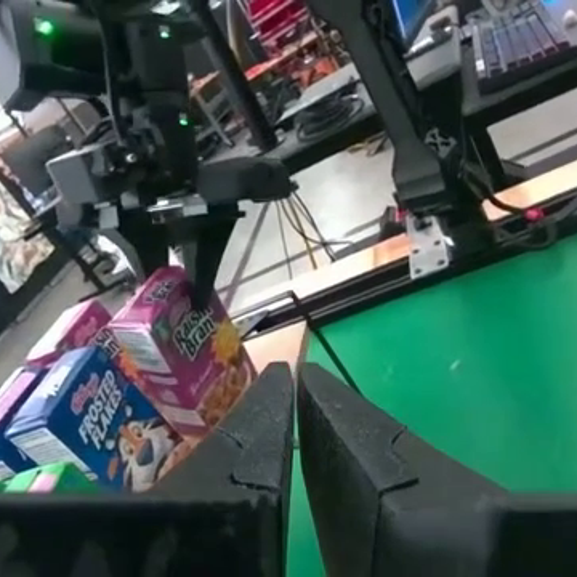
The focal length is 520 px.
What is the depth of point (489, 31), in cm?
113.3
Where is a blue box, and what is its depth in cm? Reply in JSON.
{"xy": [87, 423], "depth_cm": 32.8}
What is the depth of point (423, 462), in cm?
6.4
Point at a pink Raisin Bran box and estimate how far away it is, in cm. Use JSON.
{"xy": [180, 342], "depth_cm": 36.6}
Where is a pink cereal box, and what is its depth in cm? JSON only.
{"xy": [84, 319], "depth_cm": 45.0}
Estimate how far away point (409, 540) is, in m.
0.05
